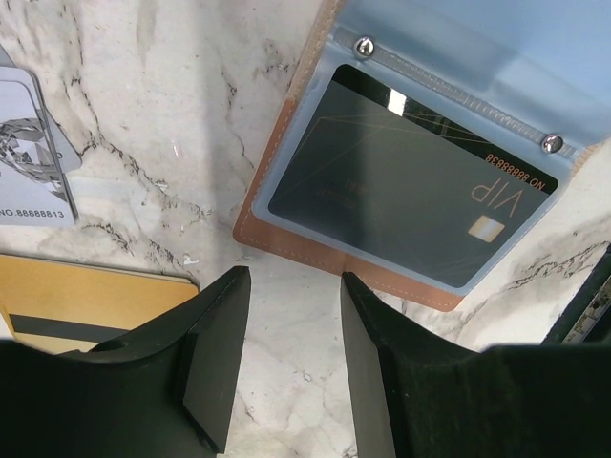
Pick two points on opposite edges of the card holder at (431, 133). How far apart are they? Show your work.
Real size ≈ 9.7 cm
Edges: (292, 83), (566, 186)
Size in pixels = sqrt((566 - 292)^2 + (186 - 83)^2) = 293 px
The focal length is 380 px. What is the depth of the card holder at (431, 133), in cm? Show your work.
Depth = focal length * real size / size in pixels = 380 * 9.7 / 293 = 12.6 cm
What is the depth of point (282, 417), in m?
0.22
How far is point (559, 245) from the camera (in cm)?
15.4
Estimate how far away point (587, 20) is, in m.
0.10
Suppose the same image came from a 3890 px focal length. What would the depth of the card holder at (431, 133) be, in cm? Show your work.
Depth = focal length * real size / size in pixels = 3890 * 9.7 / 293 = 128.8 cm
